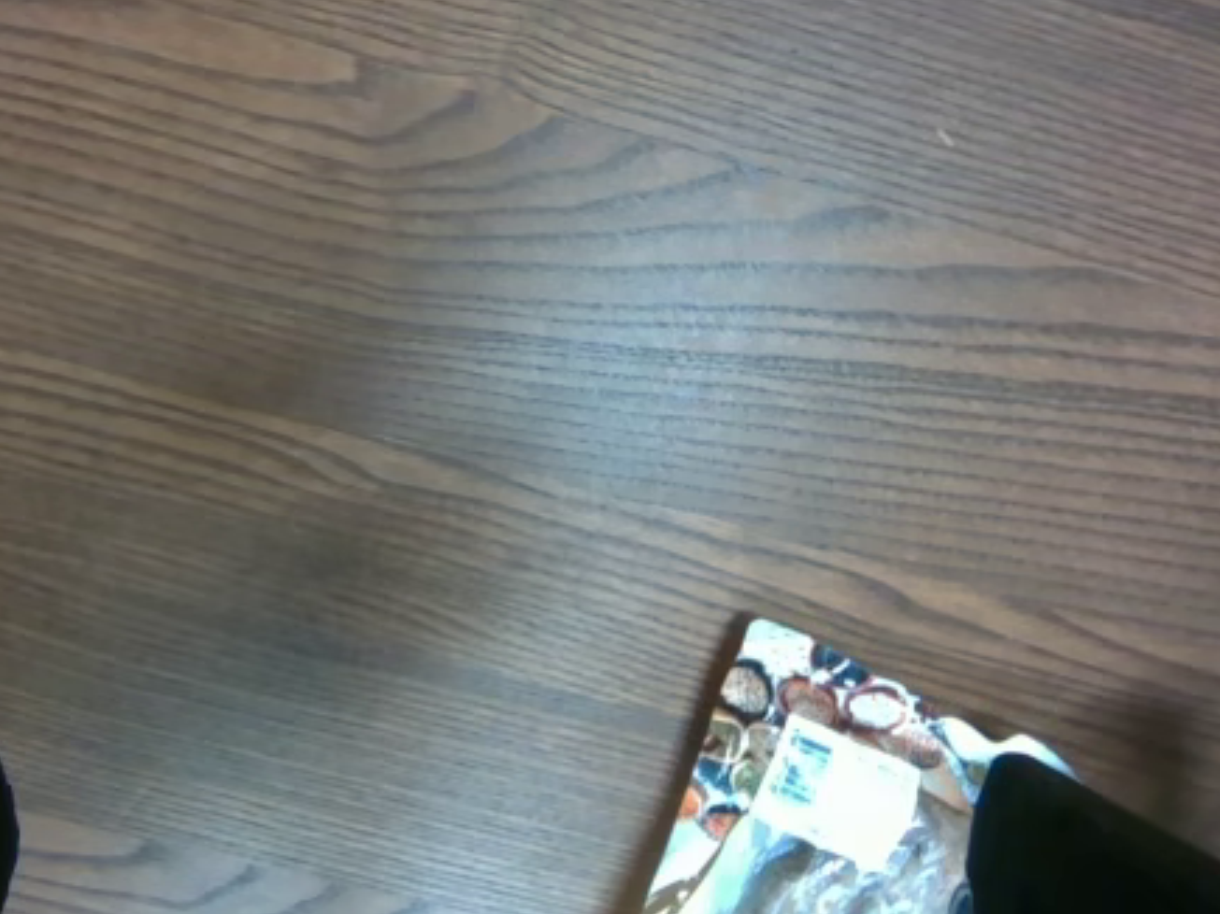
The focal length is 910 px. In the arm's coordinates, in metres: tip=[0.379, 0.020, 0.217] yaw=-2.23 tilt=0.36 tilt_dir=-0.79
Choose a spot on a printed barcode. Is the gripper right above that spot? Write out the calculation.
Printed barcode: at (806, 761)
Going straight down, the gripper lands at: (444, 519)
Gap right in the picture ≈ 0.133 m
Gap up in the picture ≈ -0.090 m
Picture right, in the arm's axes = (cos(yaw), sin(yaw)) = (cos(-2.23), sin(-2.23)) = (-0.612, -0.790)
Picture up, in the arm's axes = (-sin(yaw), cos(yaw)) = (0.790, -0.612)
Move = gap right × picture right + gap up × picture up = 0.133 × (-0.612, -0.790) + (-0.090) × (0.790, -0.612) = (-0.152, -0.050) m
Goal = tip + move = (0.379, 0.020) + (-0.152, -0.050) = (0.227, -0.030) m
Length of the move = √((-0.152)² + (-0.050)²) = 0.160 m
Lined up (within 0.02 m)? 0.160 ≥ 0.02, so no
